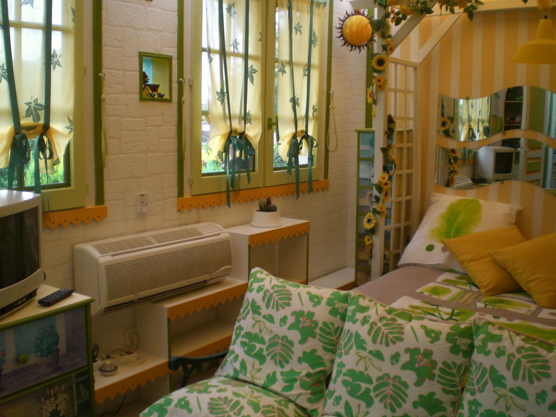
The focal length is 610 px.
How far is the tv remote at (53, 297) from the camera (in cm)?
212.8
